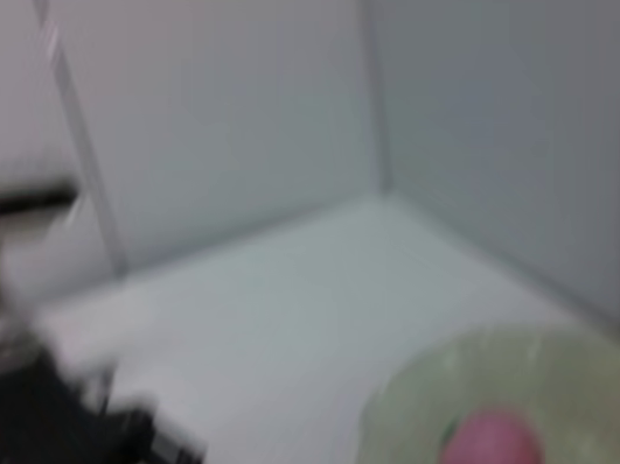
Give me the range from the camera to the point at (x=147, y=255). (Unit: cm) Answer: 88.0
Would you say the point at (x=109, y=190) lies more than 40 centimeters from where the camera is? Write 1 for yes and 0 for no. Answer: 1
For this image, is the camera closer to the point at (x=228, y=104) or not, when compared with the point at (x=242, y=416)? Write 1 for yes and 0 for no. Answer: 0
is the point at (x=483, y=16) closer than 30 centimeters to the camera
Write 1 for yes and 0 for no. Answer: 0
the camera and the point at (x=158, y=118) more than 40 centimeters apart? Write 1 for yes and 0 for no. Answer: 1
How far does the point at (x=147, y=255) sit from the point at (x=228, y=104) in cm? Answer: 21.2
